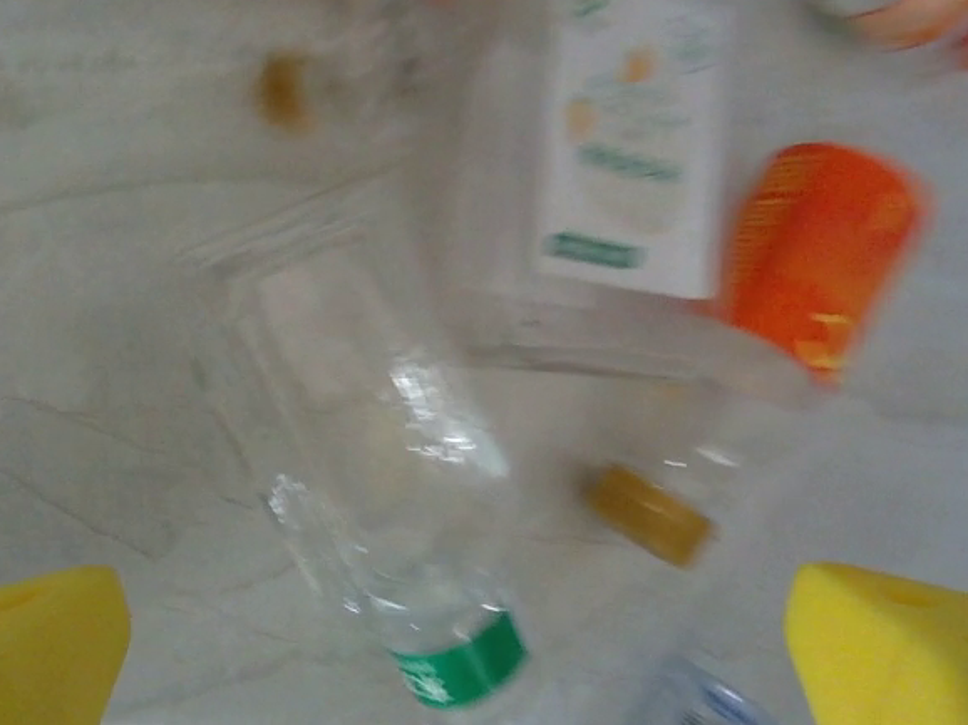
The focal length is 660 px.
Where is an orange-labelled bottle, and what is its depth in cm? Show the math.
Pixel: (811, 251)
Endpoints: (743, 206), (885, 286)
Apparent size = sqrt((885 - 743)^2 + (286 - 206)^2) = 163 px
Physical size ≈ 5.3 cm
Depth = focal length * physical size / apparent size = 660 * 5.3 / 163 = 21.5 cm
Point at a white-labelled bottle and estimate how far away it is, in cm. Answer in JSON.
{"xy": [627, 133], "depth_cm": 18.0}
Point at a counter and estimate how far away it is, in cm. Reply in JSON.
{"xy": [76, 365], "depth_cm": 17.0}
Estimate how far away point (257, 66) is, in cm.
18.7
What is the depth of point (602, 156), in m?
0.18
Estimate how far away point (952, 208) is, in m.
0.34
